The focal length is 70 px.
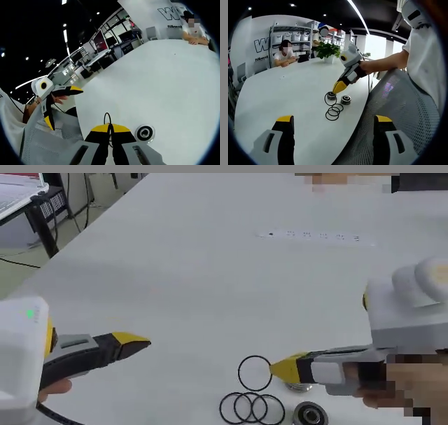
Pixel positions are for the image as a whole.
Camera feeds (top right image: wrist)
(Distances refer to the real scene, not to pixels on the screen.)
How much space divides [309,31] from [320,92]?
3132mm

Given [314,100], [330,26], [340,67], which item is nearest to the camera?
[314,100]

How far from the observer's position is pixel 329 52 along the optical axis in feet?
2.841

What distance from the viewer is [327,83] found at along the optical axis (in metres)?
0.432

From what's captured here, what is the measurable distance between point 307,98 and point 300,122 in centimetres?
12.6

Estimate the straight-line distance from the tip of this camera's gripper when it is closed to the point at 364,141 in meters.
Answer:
0.120

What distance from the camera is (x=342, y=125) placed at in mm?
191

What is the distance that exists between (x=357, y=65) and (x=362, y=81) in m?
0.292

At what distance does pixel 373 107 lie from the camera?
0.242m

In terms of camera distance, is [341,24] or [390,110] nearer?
[390,110]

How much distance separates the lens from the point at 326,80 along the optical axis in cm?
47.1

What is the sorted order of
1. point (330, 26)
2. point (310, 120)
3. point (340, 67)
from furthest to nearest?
1. point (330, 26)
2. point (340, 67)
3. point (310, 120)

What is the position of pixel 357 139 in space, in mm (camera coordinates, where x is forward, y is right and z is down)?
(156, 61, 159)

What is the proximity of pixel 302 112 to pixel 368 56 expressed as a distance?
4.835 m

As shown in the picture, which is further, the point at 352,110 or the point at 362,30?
the point at 362,30

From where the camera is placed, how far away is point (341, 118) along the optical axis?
21.6 cm

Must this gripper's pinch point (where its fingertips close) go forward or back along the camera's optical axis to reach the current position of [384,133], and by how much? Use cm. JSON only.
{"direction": "back", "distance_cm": 6.5}

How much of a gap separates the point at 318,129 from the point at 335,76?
41.2 centimetres

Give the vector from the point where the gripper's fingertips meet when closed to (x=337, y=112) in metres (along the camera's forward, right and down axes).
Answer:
(0.123, -0.001, 0.042)

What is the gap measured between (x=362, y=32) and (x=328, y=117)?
6.415 m

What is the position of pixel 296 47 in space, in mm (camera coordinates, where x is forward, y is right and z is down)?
(2397, -1618, -1458)

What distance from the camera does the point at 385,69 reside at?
0.908 ft

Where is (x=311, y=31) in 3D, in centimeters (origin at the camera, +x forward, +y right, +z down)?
(202.9, -88.8, -191.0)

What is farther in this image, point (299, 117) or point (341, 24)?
point (341, 24)

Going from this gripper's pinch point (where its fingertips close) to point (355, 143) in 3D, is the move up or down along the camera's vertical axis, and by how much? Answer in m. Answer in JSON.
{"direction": "down", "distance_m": 0.108}

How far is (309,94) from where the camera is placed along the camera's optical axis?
318 mm

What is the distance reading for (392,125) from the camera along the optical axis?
61mm
